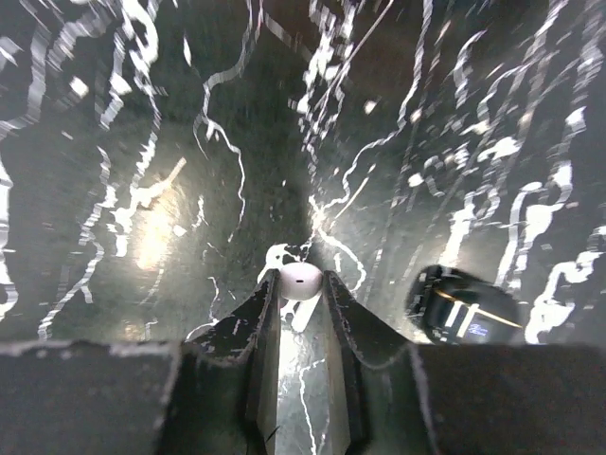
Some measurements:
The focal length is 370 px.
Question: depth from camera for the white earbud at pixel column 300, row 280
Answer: 140mm.

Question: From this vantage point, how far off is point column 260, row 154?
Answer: 204mm.

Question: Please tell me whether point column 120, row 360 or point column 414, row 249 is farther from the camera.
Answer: Point column 414, row 249.

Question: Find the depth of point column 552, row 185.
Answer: 220mm.

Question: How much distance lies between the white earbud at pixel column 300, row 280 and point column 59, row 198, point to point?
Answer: 149mm.

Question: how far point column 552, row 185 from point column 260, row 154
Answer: 174mm.

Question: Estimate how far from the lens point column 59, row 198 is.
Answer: 199mm.

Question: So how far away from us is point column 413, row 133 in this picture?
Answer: 210mm.

